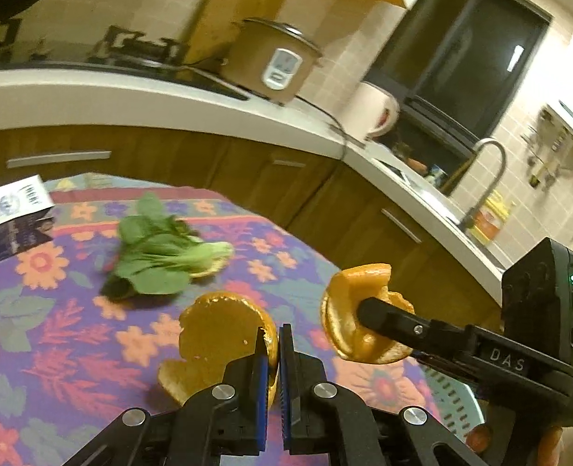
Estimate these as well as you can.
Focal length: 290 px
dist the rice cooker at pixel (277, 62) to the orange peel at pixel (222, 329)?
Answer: 31.0 inches
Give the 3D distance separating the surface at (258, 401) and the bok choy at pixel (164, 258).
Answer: 6.7 inches
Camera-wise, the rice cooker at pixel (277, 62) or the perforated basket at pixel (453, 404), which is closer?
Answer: The perforated basket
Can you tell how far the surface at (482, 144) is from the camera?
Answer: 32.4 inches
